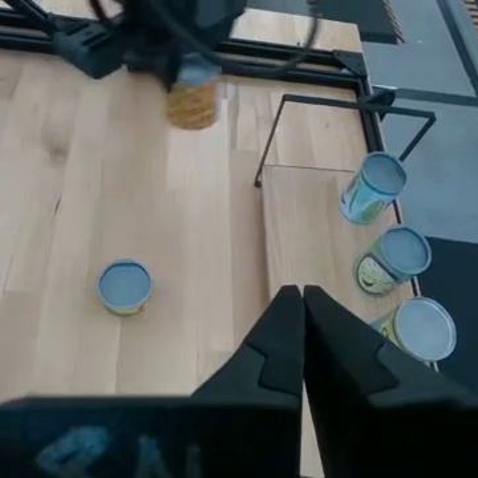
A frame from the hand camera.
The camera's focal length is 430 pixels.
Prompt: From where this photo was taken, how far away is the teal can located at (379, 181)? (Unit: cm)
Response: Around 55cm.

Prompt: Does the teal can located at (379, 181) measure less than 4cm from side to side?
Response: Nope.

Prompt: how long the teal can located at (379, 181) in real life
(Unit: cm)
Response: Around 10cm.

